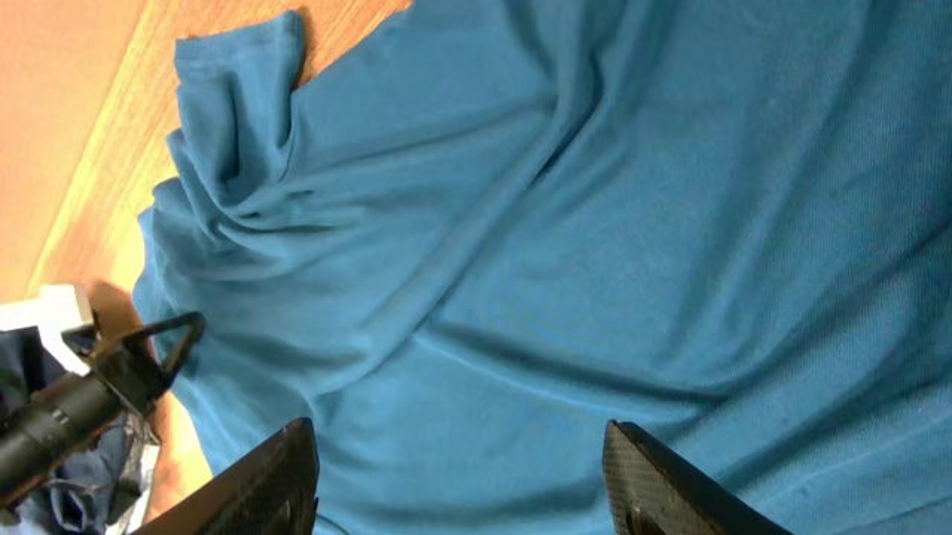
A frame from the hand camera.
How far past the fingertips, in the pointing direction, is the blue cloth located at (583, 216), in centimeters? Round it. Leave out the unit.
19
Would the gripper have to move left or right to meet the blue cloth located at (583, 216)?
right
